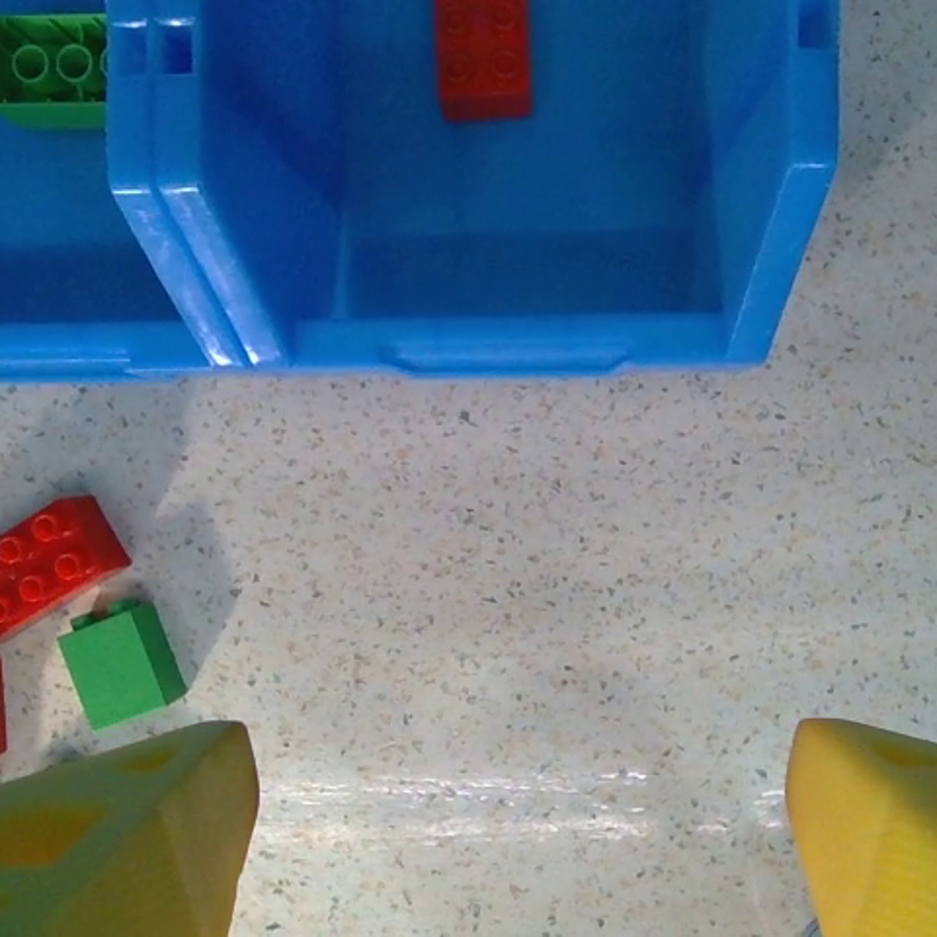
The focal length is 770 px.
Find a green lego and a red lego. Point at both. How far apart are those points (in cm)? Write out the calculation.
Green lego: pixel (118, 652), depth ≈ 27.9 cm
Red lego: pixel (65, 547), depth ≈ 27.5 cm
Gap in the image plane ≈ 4.3 cm
Depth gap = 27.9 − 27.5 = 0.4 cm
Straight-line distance = √(gap in the image plane² + depth gap²) = √(4.3² + 0.4²) = 4.3 cm
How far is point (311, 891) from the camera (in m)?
0.29
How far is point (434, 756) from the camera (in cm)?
28.7
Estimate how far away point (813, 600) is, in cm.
27.5
